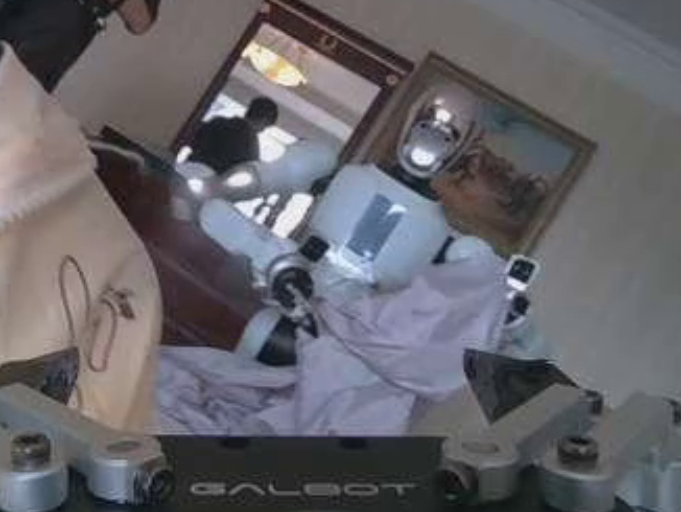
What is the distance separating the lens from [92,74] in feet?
11.96

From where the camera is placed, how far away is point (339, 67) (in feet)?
11.77

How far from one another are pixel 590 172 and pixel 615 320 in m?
0.62

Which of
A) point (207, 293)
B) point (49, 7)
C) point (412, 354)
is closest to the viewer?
point (412, 354)

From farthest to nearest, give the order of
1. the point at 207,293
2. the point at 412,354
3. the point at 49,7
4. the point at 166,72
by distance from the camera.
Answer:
the point at 166,72, the point at 207,293, the point at 49,7, the point at 412,354

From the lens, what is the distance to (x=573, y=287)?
140.63 inches

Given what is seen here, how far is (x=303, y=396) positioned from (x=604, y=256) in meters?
2.68

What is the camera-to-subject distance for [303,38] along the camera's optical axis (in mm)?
3589

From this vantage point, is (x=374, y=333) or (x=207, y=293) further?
(x=207, y=293)

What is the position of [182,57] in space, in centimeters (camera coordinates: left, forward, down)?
(72.2, 364.9, -91.1)

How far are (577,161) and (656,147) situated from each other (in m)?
0.33

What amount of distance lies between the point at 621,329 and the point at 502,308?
2547 mm

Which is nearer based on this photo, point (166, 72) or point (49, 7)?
point (49, 7)

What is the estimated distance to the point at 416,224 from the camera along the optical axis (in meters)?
1.83

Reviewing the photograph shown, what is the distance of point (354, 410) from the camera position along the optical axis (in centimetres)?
113.9

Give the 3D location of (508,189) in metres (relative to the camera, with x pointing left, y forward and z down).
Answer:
(-0.704, 3.581, -0.290)

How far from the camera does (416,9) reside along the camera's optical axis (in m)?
3.65

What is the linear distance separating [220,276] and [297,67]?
1.06m

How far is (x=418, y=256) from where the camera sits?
6.034 ft

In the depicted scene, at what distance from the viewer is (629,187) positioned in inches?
141.34

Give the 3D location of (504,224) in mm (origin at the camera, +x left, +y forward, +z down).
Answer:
(-683, 3578, -139)

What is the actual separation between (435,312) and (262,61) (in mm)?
2671
